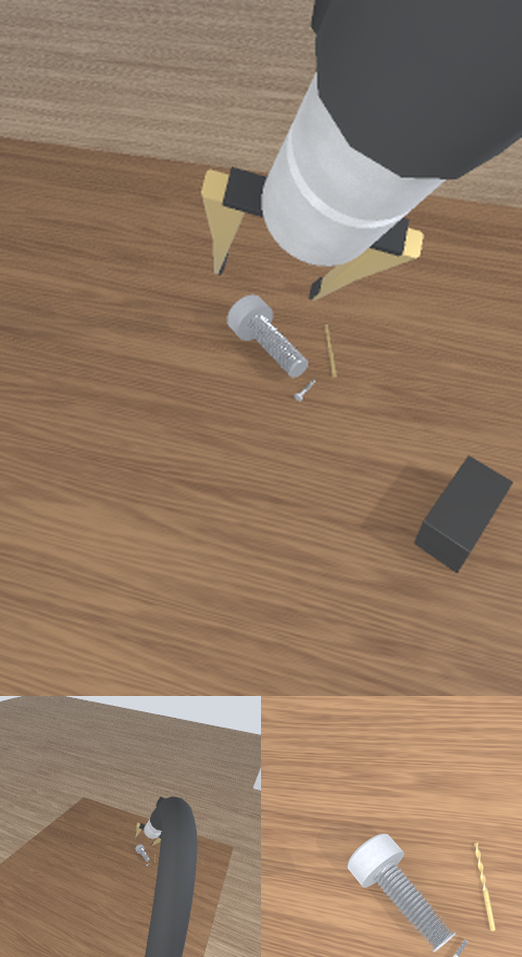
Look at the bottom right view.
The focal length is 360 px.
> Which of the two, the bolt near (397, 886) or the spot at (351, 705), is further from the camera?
spot at (351, 705)
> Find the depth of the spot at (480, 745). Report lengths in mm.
272
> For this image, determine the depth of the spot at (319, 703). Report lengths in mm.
315
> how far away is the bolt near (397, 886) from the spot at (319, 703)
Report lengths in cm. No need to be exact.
18
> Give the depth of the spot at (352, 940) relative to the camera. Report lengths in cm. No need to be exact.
27
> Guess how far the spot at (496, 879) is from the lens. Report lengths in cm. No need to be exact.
25
